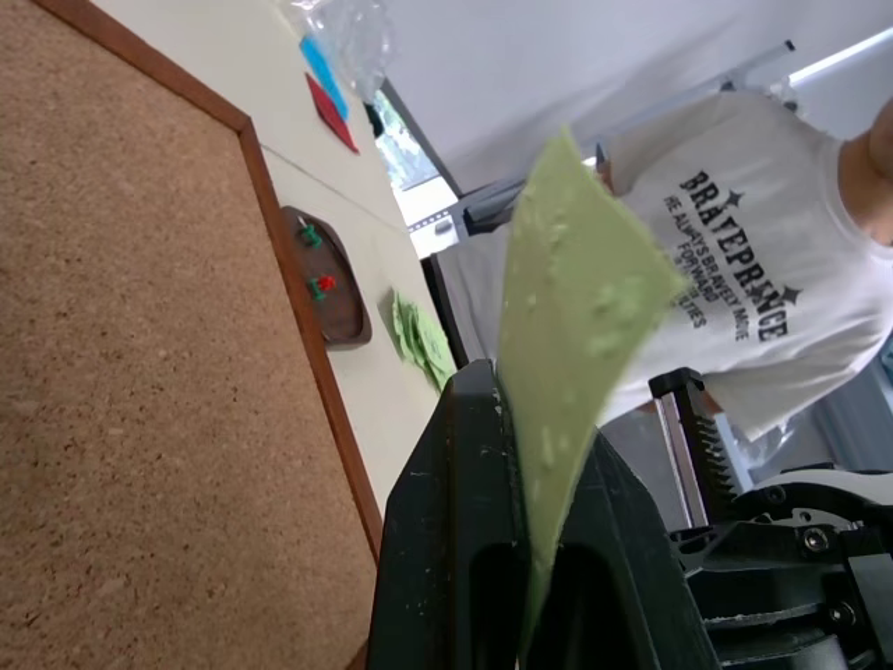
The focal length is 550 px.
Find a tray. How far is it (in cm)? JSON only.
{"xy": [342, 314], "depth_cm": 35.1}
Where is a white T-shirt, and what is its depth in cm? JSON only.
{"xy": [786, 313], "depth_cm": 77.7}
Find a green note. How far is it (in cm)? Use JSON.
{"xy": [600, 293], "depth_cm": 6.7}
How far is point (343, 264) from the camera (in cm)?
38.2
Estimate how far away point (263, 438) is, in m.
0.219
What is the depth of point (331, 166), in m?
0.458
